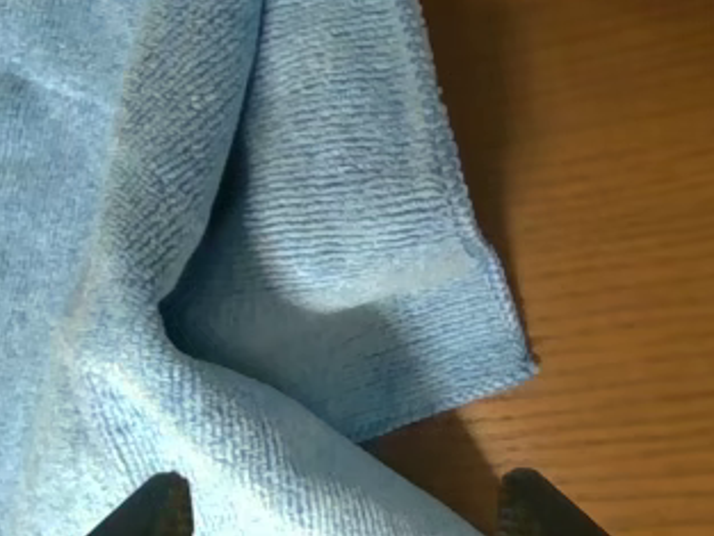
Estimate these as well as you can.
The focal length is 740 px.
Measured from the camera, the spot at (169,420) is 18 cm away.
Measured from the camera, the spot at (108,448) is 20 cm away.
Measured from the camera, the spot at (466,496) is 21 cm away.
